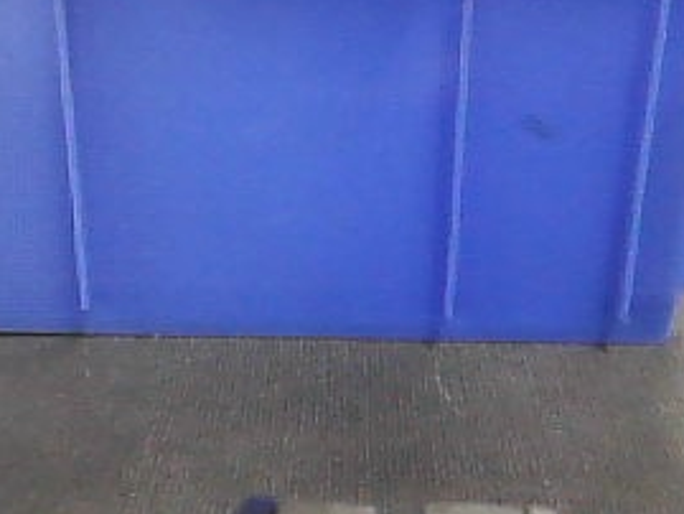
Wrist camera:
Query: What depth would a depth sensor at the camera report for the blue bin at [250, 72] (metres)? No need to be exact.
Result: Roughly 0.43 m.
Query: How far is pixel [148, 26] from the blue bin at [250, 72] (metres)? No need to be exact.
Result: Roughly 0.04 m.
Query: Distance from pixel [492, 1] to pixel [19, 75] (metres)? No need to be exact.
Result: Roughly 0.16 m.
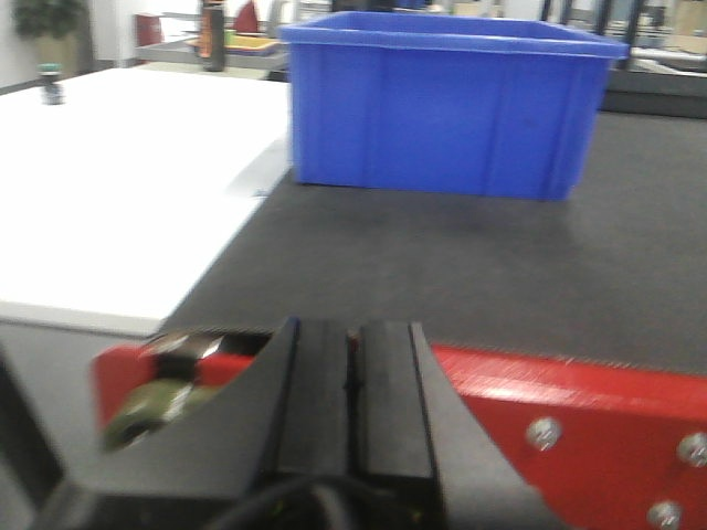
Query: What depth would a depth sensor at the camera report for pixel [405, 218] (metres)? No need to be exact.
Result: Roughly 0.56 m.
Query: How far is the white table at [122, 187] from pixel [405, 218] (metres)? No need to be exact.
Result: Roughly 0.37 m.
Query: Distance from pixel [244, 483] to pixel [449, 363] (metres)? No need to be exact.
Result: Roughly 0.27 m.
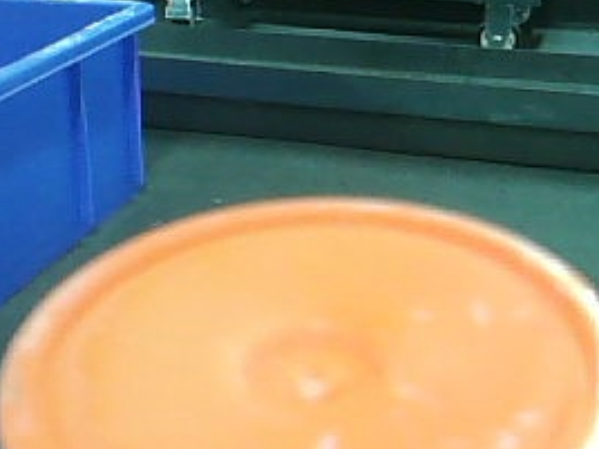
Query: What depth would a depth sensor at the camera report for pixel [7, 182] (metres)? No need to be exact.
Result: Roughly 0.80 m.
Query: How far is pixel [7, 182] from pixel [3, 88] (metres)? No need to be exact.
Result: Roughly 0.07 m.
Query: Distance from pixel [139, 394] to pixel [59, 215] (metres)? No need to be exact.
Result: Roughly 0.81 m.
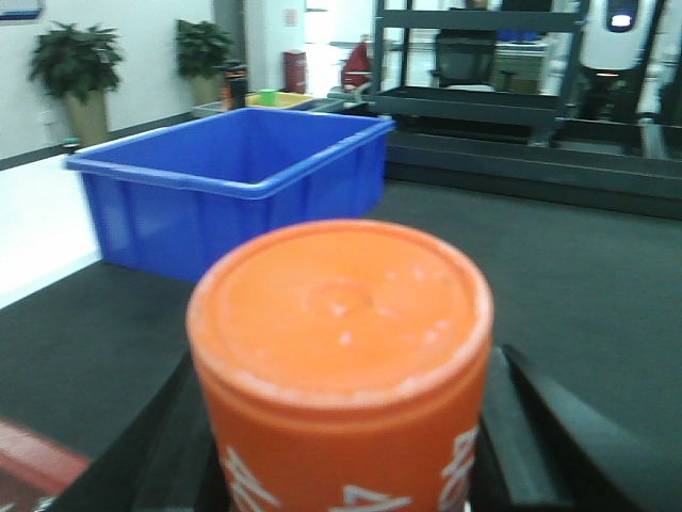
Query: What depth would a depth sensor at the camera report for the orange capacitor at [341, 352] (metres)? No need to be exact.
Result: Roughly 0.08 m.
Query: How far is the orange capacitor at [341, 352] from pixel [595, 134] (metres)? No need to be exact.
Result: Roughly 2.04 m.
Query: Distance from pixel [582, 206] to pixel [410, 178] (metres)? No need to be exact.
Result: Roughly 0.36 m.
